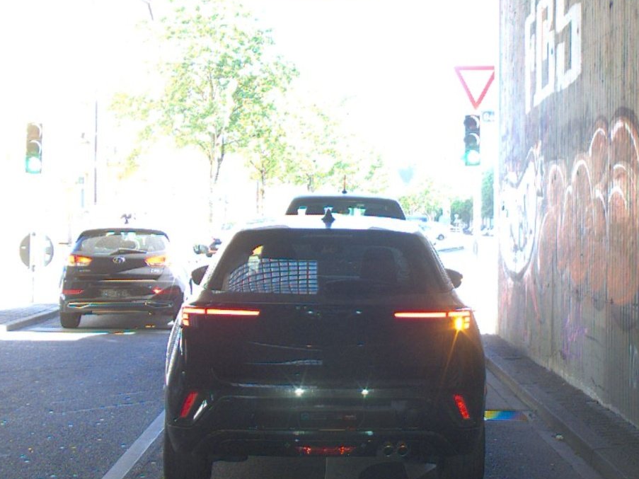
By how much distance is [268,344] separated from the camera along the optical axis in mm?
5820

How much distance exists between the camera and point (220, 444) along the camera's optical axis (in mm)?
5872

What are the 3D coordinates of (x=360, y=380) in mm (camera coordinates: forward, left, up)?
(5773, -208, -678)

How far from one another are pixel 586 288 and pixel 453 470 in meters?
4.40

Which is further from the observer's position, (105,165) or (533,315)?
(105,165)

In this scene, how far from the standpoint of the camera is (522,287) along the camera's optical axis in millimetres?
13157

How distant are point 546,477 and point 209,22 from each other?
4817 cm

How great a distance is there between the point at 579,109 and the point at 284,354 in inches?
207

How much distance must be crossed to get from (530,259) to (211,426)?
737 centimetres

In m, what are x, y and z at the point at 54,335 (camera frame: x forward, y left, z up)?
(15.18, 3.46, -1.19)

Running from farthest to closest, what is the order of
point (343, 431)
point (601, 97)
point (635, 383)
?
point (601, 97) > point (635, 383) > point (343, 431)

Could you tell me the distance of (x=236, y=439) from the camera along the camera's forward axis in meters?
5.91

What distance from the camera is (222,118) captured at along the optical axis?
52.7 meters

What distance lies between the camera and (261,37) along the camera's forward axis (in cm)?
5594

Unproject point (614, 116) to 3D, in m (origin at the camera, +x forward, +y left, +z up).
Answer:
(8.90, -2.33, 0.92)

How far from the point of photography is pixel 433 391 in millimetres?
5818

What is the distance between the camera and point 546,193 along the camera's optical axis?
11.6 meters

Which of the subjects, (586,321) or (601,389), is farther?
(586,321)

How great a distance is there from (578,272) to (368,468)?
500 cm

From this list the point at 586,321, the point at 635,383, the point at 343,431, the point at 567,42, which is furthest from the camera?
the point at 567,42

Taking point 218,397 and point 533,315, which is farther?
point 533,315

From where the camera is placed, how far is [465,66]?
18849 mm

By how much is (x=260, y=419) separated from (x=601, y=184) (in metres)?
4.62
